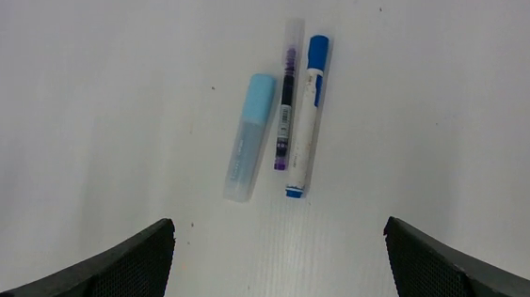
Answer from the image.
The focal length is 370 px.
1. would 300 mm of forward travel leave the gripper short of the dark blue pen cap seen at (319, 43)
no
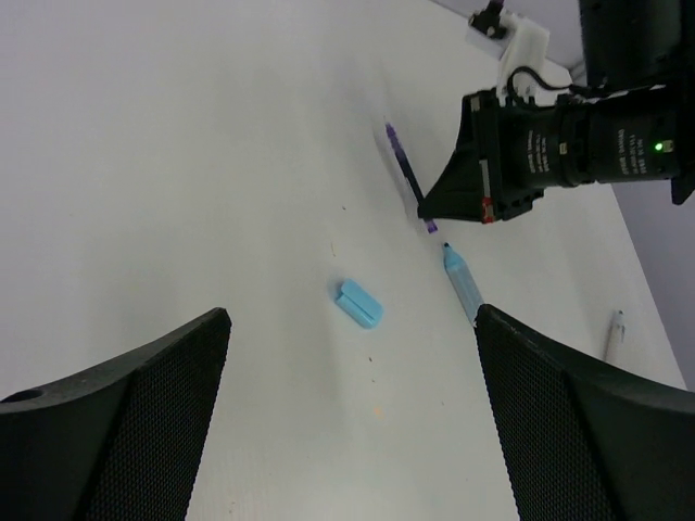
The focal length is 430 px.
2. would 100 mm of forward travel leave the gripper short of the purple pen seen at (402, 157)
yes
